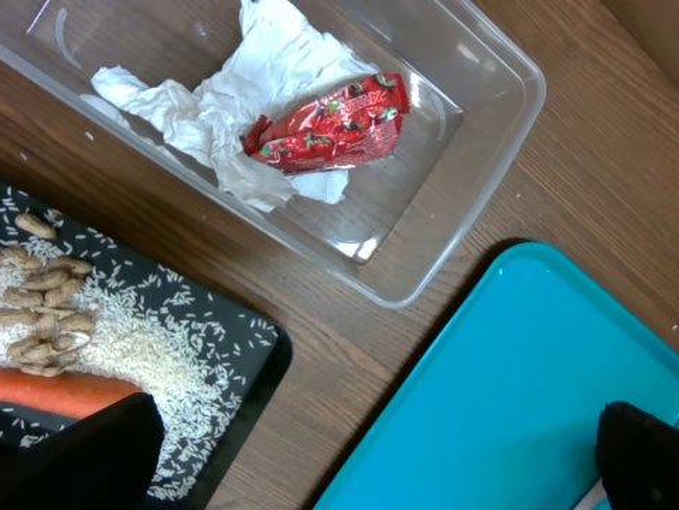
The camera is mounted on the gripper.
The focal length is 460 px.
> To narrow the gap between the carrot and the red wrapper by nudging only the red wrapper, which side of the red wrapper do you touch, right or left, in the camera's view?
right
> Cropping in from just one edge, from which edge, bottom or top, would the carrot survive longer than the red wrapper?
top
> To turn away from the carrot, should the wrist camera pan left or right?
right
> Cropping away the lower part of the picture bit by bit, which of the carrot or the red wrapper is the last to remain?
the red wrapper
